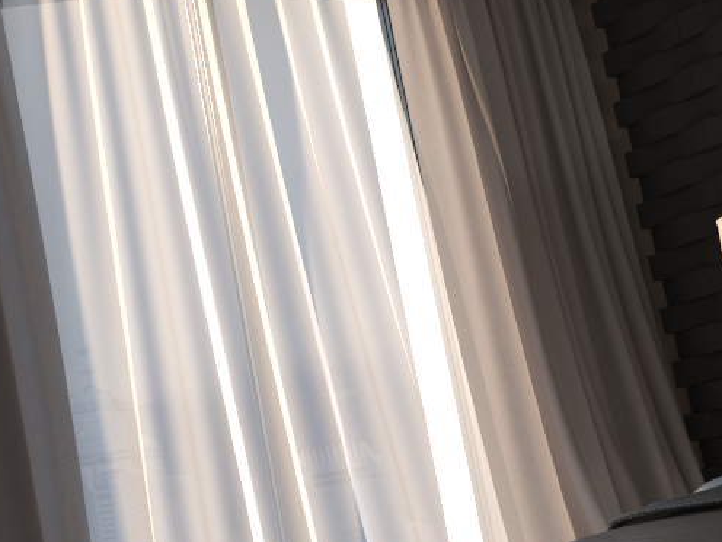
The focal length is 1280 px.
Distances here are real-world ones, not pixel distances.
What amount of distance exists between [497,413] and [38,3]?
194 cm

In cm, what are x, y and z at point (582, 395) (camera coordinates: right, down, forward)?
(76, 43, 439)

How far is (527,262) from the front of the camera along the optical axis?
447 cm

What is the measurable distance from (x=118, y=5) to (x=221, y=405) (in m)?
1.18

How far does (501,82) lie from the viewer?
180 inches

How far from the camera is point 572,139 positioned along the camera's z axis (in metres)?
4.81

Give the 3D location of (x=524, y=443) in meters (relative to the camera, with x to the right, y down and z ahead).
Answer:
(0.54, 0.57, 4.23)

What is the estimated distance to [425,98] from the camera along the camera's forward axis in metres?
4.34

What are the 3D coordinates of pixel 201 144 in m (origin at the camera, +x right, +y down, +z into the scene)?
(-0.46, -0.37, 3.71)

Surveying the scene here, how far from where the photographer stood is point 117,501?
328 centimetres

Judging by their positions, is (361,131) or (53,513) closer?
(53,513)

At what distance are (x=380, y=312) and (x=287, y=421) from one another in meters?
0.55

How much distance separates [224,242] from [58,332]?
1.95 feet

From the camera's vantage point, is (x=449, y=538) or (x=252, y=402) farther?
(x=449, y=538)

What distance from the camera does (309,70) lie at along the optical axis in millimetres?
4092

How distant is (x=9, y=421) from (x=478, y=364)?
5.67 feet

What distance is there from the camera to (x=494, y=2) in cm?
469

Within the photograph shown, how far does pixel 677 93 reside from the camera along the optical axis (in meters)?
4.58

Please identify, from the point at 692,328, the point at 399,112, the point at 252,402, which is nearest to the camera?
the point at 252,402

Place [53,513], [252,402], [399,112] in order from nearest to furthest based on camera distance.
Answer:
[53,513], [252,402], [399,112]

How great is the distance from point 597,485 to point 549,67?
160 centimetres

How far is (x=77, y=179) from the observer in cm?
344

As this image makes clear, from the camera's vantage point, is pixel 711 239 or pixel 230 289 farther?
pixel 711 239
